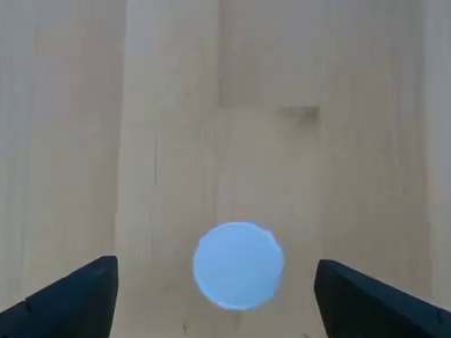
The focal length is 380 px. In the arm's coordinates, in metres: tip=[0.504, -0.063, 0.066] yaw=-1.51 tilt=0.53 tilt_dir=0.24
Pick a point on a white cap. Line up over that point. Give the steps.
White cap: at (239, 255)
Spot straight below the gripper: (219, 277)
Offset right in the image: about 0.005 m
Offset up in the image: about 0.007 m
Image right, in the arm's axes = (cos(yaw), sin(yaw)) = (cos(-1.51), sin(-1.51)) = (0.061, -0.998)
Image up, in the arm's axes = (-sin(yaw), cos(yaw)) = (0.998, 0.061)
Move = offset right * image right + offset up * image up = 0.005 * (0.061, -0.998) + 0.007 * (0.998, 0.061) = (0.007, -0.005) m
New position = tip + move = (0.504, -0.063) + (0.007, -0.005) = (0.511, -0.068) m
Distance to move = sqrt(0.007^2 + (-0.005)^2) = 0.009 m
Lined up to begin with (within 0.02 m)? 0.009 < 0.02, so yes
